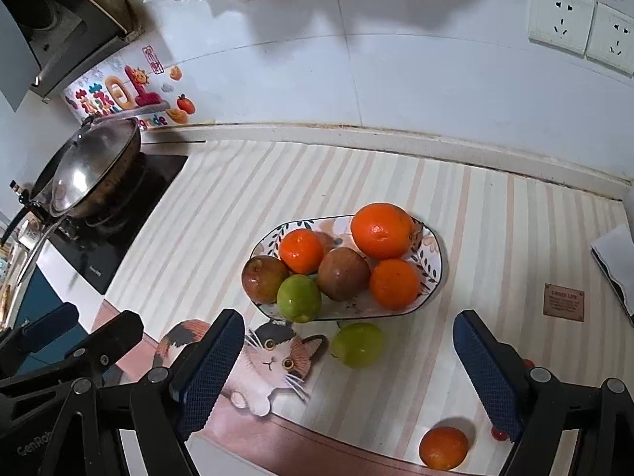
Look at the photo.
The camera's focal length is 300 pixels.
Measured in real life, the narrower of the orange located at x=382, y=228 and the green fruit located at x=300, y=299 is the green fruit.
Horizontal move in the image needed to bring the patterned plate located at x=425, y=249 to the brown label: right.
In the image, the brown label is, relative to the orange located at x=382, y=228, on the right.
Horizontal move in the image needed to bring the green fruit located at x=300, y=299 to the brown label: right.
